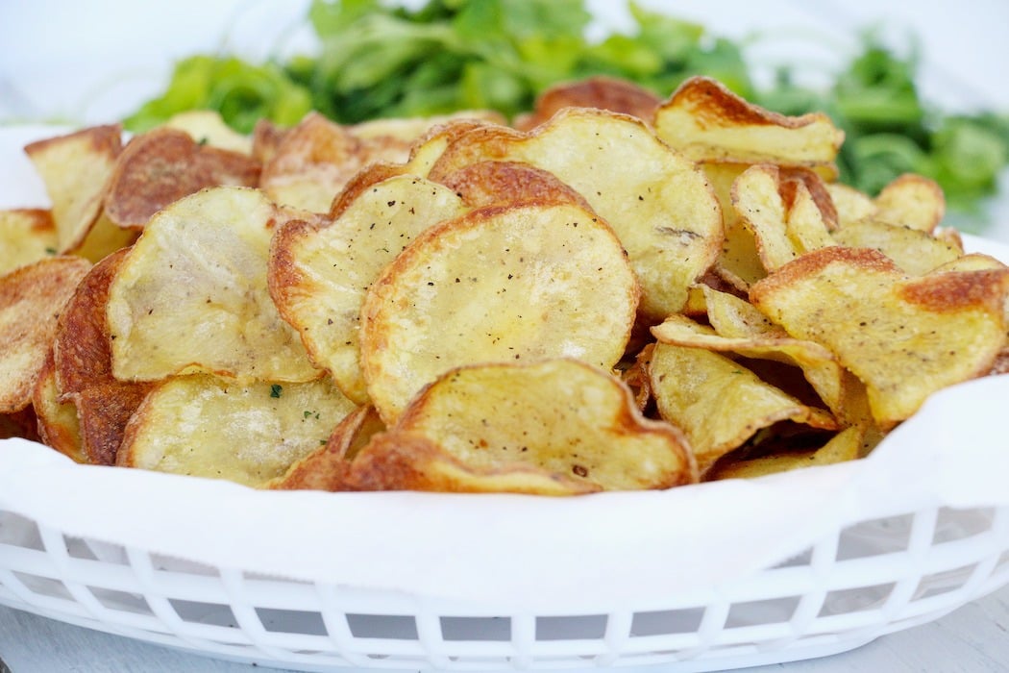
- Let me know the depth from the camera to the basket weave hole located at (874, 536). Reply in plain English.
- From the look of it, the basket weave hole located at (874, 536) is 269 millimeters from the camera.
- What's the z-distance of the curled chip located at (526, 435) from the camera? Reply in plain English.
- The picture puts the curled chip located at (526, 435) at a depth of 257 millimeters.
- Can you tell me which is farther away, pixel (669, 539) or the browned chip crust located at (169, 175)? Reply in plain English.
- Ranking pixel (669, 539) and the browned chip crust located at (169, 175) by depth, the farther comes out as the browned chip crust located at (169, 175).
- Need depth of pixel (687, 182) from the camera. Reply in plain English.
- The camera is separated from pixel (687, 182) by 299 millimeters.
